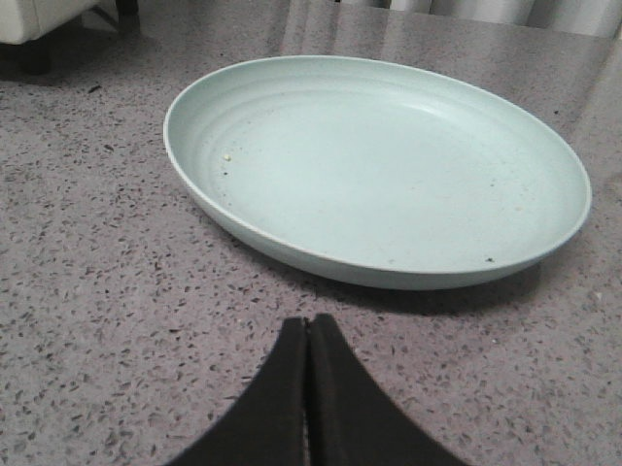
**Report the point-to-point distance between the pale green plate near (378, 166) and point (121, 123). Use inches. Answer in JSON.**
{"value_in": 5.8}

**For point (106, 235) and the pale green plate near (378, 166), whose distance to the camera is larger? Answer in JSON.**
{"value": "pale green plate near (378, 166)"}

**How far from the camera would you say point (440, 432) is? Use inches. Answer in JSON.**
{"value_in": 5.7}

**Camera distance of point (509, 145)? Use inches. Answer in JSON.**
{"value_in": 10.7}

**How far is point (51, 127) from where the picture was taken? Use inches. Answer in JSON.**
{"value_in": 10.2}

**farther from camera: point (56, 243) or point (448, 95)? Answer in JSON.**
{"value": "point (448, 95)"}

